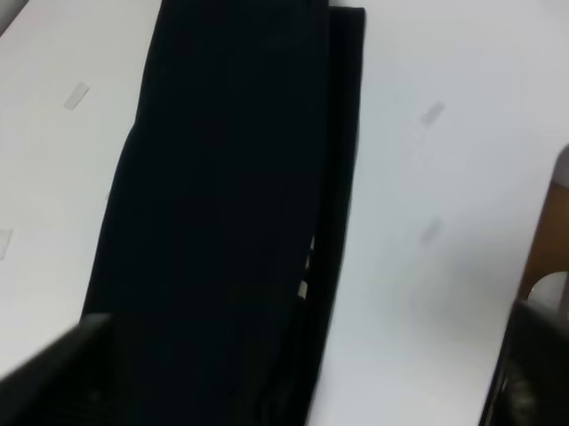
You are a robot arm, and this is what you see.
Query: Is the surface at (239, 47) or is the shirt at (232, 204) the farther one from the camera? Format: JSON
Result: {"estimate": "surface at (239, 47)"}
Query: Does the surface at (139, 327) lie beyond 300 mm of the camera? Format: JSON
Result: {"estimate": true}
Query: i need the depth for the surface at (319, 186)
Report lengths in millimetres. Format: JSON
Result: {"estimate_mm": 471}
Query: How far back from the lens is the surface at (248, 94), in millimetres? Format: JSON
Result: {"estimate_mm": 510}
